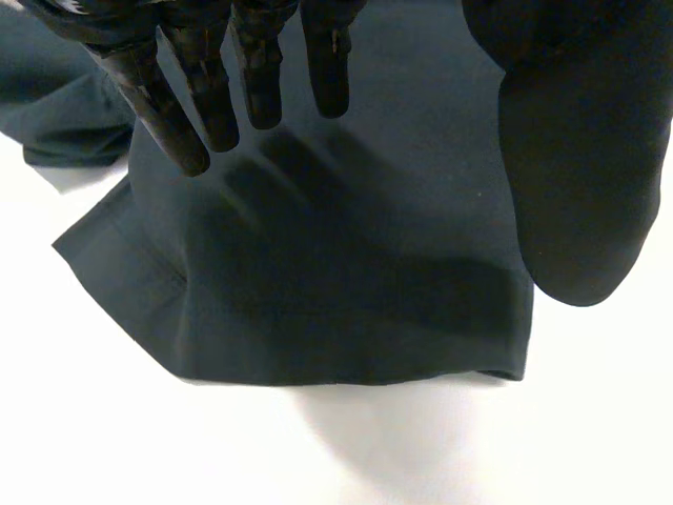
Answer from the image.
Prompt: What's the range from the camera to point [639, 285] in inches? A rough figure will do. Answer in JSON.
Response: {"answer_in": 8}

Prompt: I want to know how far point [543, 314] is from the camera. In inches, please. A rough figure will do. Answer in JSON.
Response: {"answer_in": 7}

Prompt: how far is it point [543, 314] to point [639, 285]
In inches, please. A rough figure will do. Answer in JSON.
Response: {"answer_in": 2}

